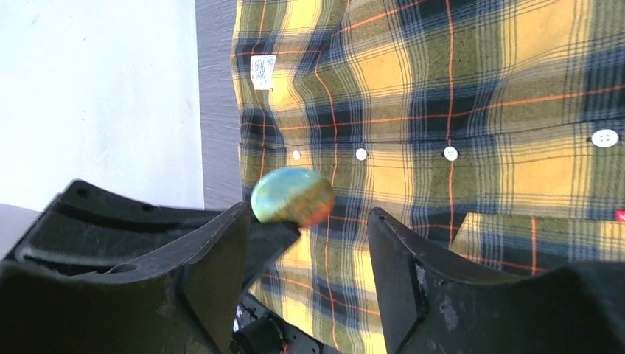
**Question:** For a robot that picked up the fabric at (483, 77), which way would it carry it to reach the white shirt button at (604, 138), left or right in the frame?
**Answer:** right

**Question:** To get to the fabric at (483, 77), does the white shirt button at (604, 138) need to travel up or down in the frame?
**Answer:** up

